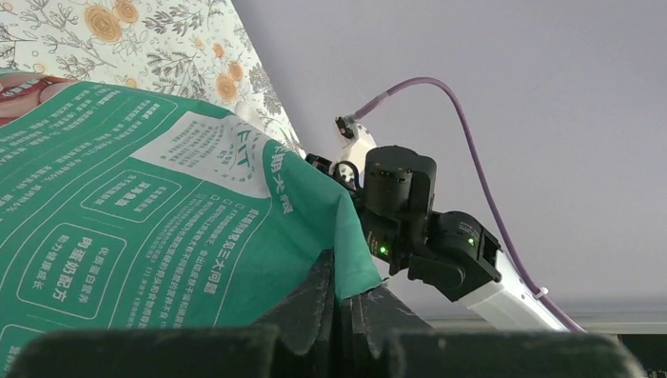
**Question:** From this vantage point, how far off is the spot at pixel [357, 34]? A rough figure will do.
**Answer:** approximately 65 cm

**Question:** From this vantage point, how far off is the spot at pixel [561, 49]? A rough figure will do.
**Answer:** approximately 56 cm

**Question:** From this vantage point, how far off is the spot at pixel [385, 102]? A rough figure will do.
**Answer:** approximately 70 cm

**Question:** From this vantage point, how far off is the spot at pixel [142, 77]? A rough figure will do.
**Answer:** approximately 49 cm

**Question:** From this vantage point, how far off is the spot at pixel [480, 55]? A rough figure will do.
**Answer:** approximately 60 cm

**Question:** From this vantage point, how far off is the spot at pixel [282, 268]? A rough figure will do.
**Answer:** approximately 15 cm

